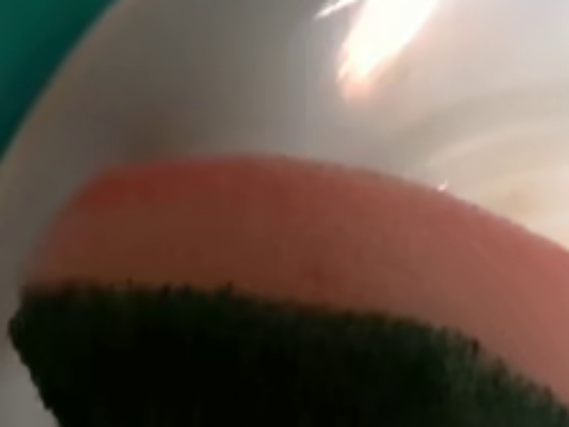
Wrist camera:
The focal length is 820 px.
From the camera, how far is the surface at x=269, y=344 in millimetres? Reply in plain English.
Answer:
About 73 mm.
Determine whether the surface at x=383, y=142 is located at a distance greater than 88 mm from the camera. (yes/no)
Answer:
Yes
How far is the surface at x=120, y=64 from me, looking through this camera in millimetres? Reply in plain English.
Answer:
About 115 mm from the camera.
